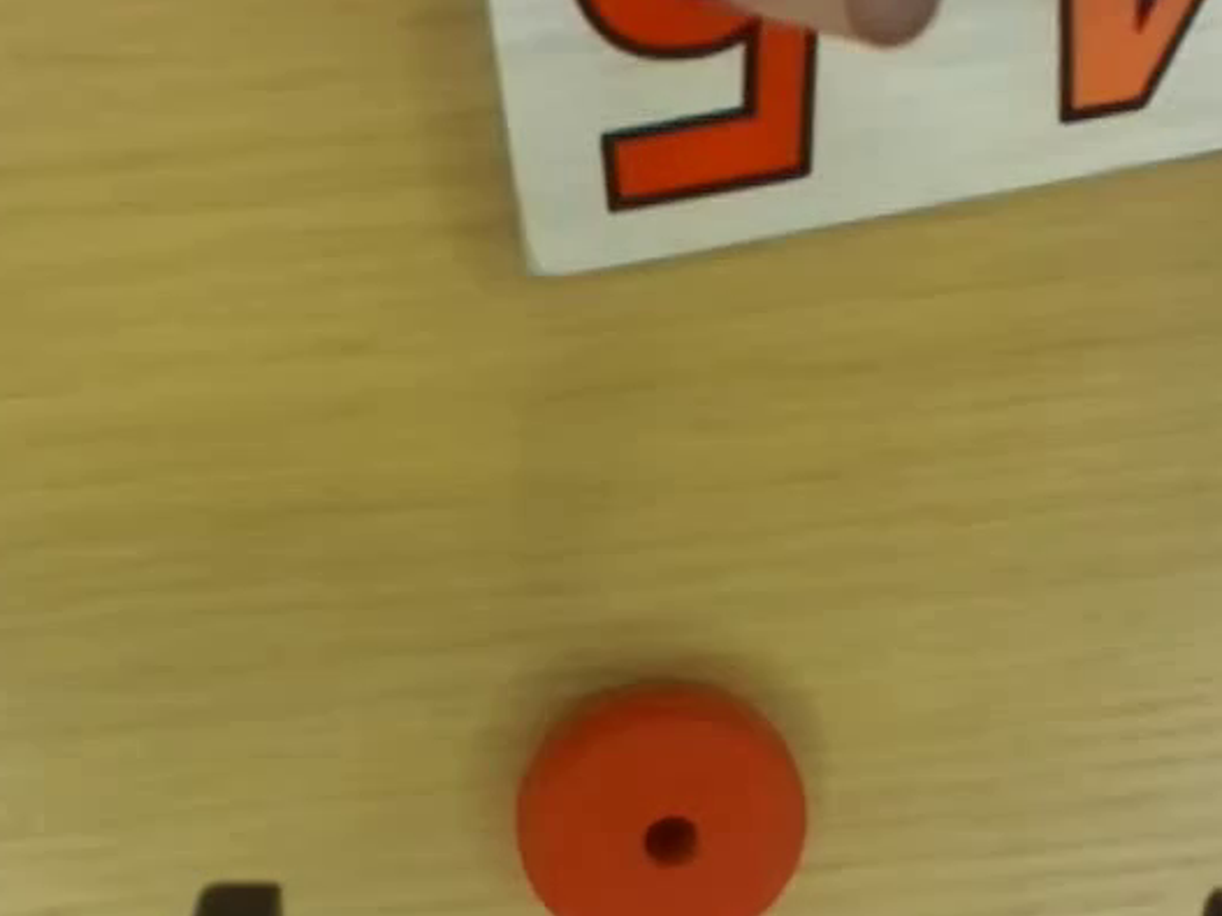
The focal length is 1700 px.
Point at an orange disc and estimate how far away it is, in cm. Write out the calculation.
Position in the image: (657, 791)
Edge pixels: (518, 819), (805, 819)
Apparent size = 805 - 518 = 287 px
Actual size: about 3.6 cm
Distance = focal length * actual size / apparent size = 1700 * 3.6 / 287 = 21.3 cm
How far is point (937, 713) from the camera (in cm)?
22.0
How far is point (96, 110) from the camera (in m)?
0.183
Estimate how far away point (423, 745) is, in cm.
21.9
